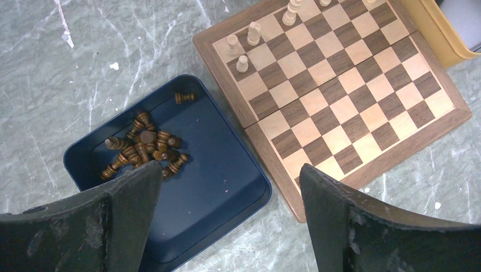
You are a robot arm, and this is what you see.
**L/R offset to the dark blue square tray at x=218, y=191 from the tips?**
2.4 cm left

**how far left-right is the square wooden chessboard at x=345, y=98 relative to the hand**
14.7 cm right

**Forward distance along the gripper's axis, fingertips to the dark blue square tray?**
7.4 cm

